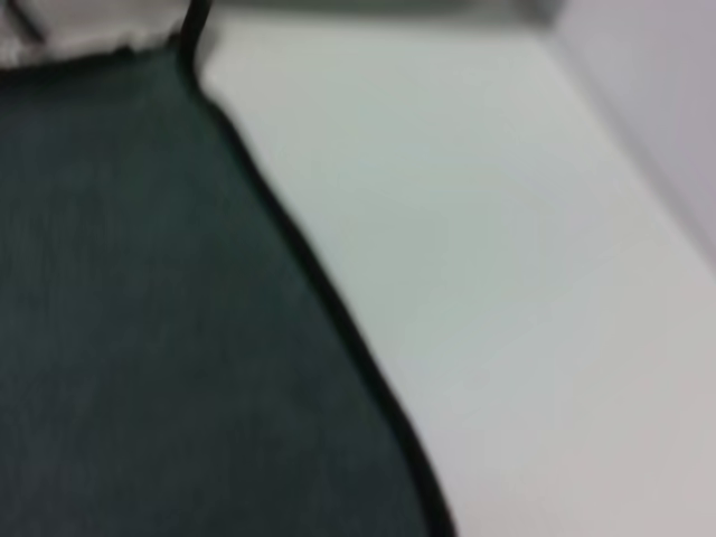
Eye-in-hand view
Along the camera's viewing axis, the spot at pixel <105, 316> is 28.7 cm out.
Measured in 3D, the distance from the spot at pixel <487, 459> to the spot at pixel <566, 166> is 23.8 cm.
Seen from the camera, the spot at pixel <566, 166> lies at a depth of 47.0 cm.
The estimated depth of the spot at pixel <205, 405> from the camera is 27.9 cm.
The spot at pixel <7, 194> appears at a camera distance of 30.7 cm.
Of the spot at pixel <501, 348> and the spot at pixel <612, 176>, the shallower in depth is the spot at pixel <501, 348>.
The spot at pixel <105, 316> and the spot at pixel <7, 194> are 7.7 cm apart.
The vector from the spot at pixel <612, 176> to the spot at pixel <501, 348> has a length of 19.3 cm.
